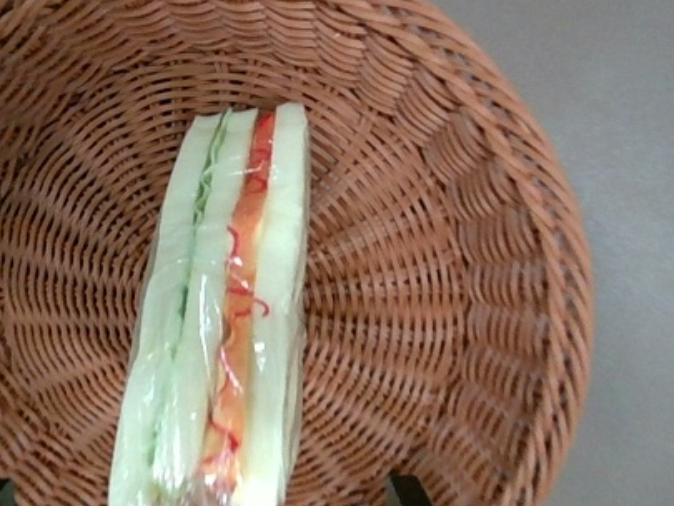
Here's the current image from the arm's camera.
Please estimate how far the spot at <456, 323> lies from the spot at <348, 45>. (in mm) Return JSON.
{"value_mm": 125}

What's the distance from my viewpoint to the spot at <651, 347>? (in mm) Return JSON.
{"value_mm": 292}

Can you tell how far the spot at <491, 182> is from the camera? (in mm) Return JSON.
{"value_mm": 237}

Which of the spot at <285, 318> or the spot at <456, 323> is the shorter distance from the camera? Return JSON.
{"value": "spot at <285, 318>"}

Compute the depth of the spot at <310, 493> in camera coordinates. (in mm) Return JSON.
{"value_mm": 302}

Pick the nearer of the spot at <348, 45> and the spot at <90, 320>. Return JSON.
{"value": "spot at <348, 45>"}

need distance the spot at <310, 493> to the spot at <90, 320>
(in mm) Return JSON.
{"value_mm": 129}

